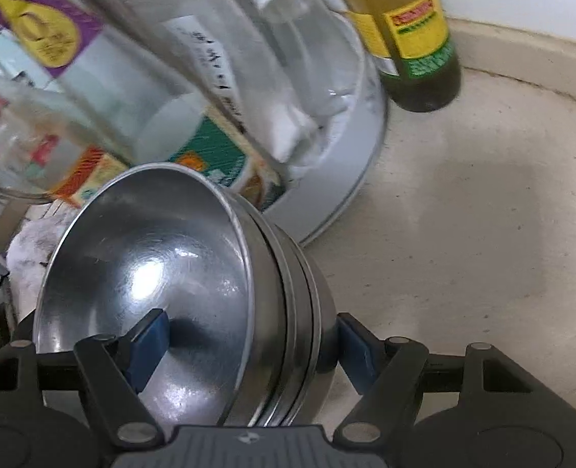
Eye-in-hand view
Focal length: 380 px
**Question:** Compare point (7, 384) with point (87, 305): which one is closer to the camera?
**Answer:** Point (7, 384).

**Question:** For this photo, is point (297, 293) or point (46, 242) closer to the camera?
**Answer:** Point (297, 293).

**Question:** For this image, determine the depth of point (305, 416).
**Answer:** 111 mm.

**Question:** How much distance separates the camera from point (498, 257)?
**Answer:** 195 mm.

**Question:** Depth of point (199, 237) from the viewer?
**Answer:** 155 mm.

**Question:** How far apart, point to point, are point (7, 384) and point (498, 257)?
**Answer:** 227 mm.

